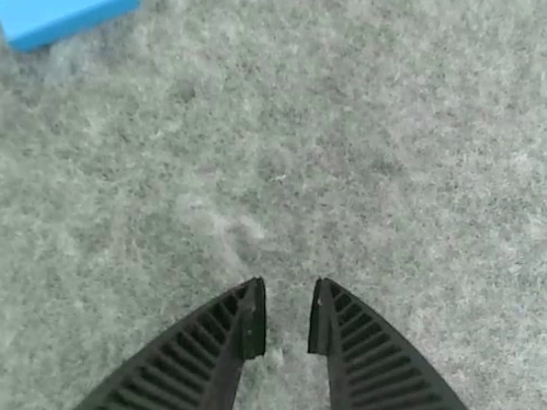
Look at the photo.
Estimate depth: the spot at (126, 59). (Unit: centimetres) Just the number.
15.1

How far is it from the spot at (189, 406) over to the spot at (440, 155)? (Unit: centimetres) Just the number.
11.8

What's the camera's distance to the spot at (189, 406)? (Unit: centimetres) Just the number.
8.9

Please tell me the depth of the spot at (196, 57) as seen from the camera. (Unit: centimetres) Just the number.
15.5

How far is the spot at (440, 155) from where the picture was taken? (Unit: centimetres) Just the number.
16.6

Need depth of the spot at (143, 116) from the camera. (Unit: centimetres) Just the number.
14.8

